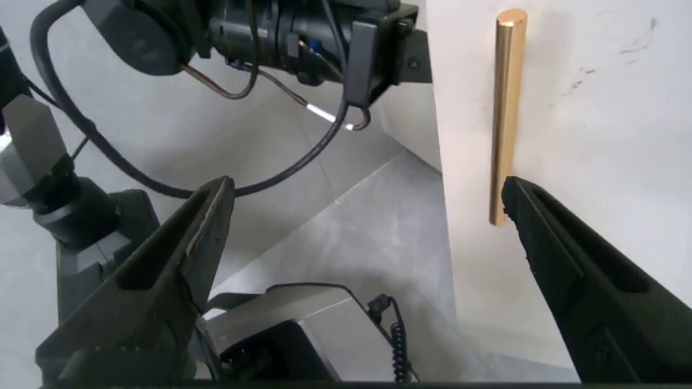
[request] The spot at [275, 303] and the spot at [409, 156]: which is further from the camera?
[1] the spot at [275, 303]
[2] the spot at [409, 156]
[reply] [2] the spot at [409, 156]
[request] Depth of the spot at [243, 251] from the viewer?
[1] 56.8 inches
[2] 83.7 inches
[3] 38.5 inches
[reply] [3] 38.5 inches
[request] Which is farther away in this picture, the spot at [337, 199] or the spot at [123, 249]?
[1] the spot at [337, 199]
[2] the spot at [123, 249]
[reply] [1] the spot at [337, 199]
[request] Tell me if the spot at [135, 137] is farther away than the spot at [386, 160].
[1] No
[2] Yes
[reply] [1] No
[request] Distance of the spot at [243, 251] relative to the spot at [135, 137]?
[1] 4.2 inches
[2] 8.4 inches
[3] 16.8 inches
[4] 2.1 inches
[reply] [3] 16.8 inches
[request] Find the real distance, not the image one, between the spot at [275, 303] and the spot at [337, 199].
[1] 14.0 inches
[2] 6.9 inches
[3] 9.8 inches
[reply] [1] 14.0 inches
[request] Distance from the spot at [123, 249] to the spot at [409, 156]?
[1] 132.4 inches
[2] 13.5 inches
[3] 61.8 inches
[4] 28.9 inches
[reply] [4] 28.9 inches
